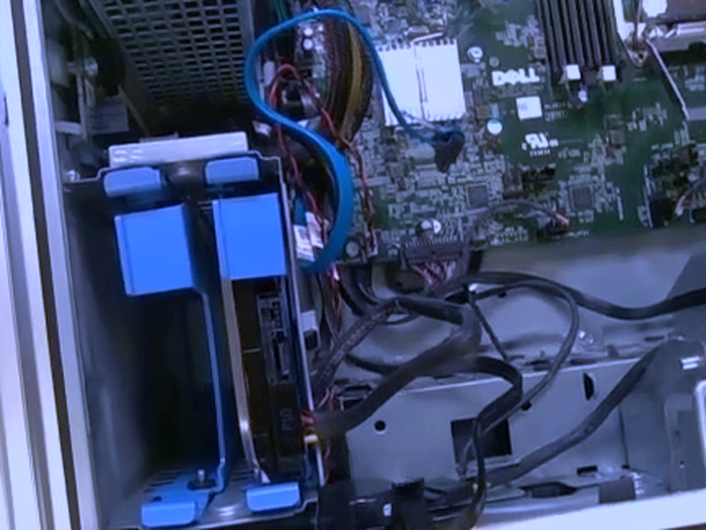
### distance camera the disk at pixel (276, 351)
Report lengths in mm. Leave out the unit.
207

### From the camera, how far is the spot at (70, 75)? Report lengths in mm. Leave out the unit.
222

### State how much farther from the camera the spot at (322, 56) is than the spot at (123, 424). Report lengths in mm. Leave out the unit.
117

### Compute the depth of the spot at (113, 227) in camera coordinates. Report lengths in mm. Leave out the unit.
229

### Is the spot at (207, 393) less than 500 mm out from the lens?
Yes.

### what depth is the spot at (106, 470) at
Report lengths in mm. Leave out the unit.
206

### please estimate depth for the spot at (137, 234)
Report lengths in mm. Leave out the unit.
202

